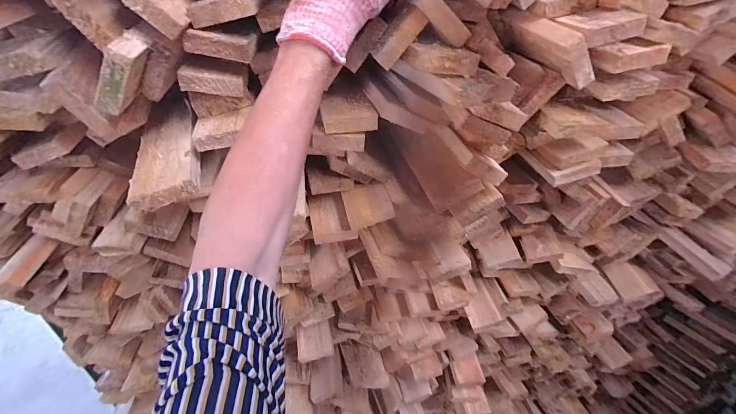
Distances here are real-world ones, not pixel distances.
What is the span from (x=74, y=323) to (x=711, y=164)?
1084mm

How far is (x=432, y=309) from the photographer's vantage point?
649 millimetres

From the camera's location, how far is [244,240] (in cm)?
22.8

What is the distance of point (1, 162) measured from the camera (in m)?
0.416

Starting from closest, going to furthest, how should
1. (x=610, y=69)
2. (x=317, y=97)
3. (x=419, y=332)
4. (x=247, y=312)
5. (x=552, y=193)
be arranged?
(x=247, y=312) < (x=317, y=97) < (x=610, y=69) < (x=552, y=193) < (x=419, y=332)

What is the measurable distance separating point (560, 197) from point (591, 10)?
0.938ft

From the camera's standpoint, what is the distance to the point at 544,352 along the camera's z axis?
2.490 ft

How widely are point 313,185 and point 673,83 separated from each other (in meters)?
0.503

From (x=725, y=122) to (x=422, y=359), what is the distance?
0.648 m

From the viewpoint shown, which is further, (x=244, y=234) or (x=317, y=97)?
(x=317, y=97)

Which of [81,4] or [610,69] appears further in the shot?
[610,69]

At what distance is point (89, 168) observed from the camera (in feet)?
1.400

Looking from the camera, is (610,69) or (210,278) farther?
(610,69)

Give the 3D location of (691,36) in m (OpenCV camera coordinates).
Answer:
(0.367, -0.193, 0.370)

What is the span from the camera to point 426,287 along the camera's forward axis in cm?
67.5

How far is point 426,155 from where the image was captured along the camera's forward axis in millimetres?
454

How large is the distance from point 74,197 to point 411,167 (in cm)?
42.5

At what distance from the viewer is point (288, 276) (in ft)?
1.816

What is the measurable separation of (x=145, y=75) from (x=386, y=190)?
298 mm

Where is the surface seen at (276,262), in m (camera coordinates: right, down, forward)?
(-0.072, 0.044, 0.258)

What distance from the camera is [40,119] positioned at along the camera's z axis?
336 millimetres

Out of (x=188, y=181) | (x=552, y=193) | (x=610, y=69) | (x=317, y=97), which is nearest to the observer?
(x=317, y=97)

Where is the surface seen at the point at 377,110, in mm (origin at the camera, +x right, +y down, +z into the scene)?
(12, -113, 382)
